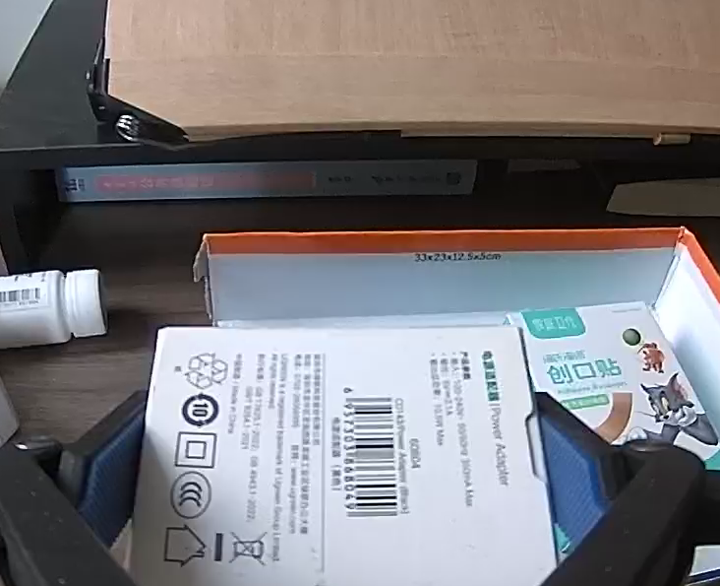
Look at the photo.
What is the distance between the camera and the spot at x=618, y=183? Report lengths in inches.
15.0 in
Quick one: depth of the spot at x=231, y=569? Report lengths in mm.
111 mm
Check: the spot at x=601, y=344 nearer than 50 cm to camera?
Yes
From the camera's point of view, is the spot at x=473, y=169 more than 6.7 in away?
Yes
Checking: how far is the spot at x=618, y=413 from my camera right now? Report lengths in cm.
26.3 cm
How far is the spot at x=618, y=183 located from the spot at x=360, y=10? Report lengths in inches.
6.7 in
